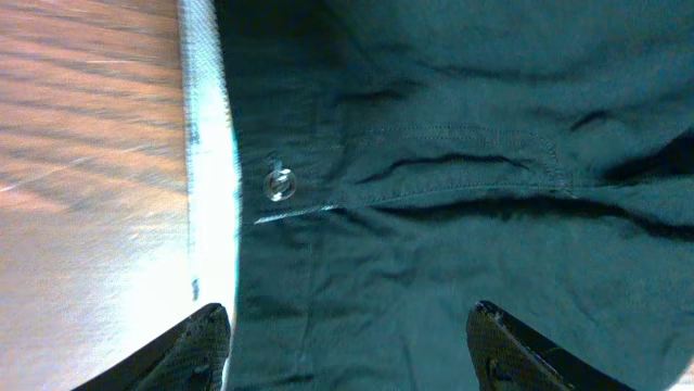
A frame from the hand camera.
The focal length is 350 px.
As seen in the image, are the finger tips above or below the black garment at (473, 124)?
Below

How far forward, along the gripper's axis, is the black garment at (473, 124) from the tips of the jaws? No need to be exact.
14 centimetres

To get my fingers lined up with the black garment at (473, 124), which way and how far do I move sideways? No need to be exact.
Right 8 centimetres

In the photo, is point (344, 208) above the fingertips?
Yes

